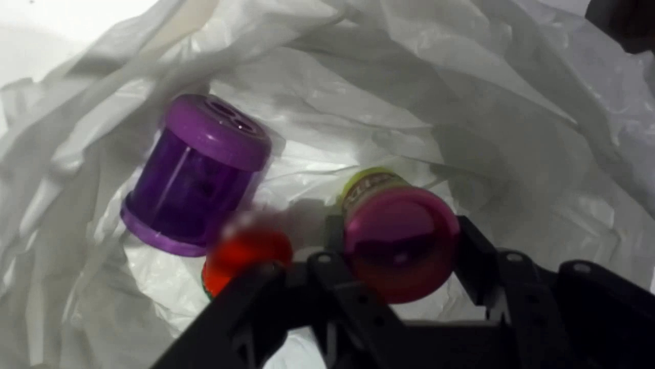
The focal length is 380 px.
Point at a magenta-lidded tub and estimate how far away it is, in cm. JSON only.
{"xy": [208, 158], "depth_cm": 14.9}
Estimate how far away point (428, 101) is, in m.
0.180
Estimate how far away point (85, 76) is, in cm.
11.5
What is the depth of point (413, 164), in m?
0.198
